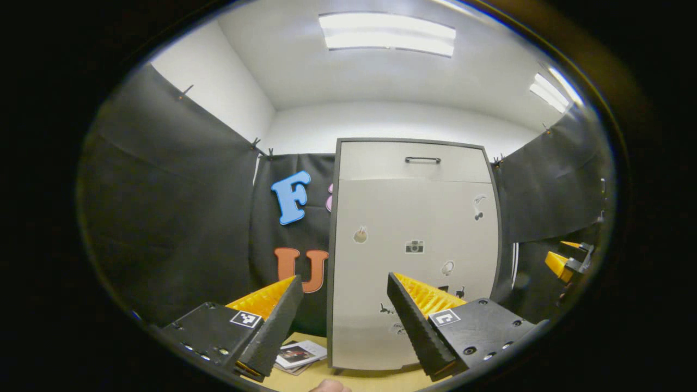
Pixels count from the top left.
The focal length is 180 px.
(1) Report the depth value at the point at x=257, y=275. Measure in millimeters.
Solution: 838 mm.
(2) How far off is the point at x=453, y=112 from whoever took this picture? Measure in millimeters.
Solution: 1719 mm.
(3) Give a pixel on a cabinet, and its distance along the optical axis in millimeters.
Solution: x=414, y=255, 391 mm
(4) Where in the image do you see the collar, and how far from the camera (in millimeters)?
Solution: No collar in view.
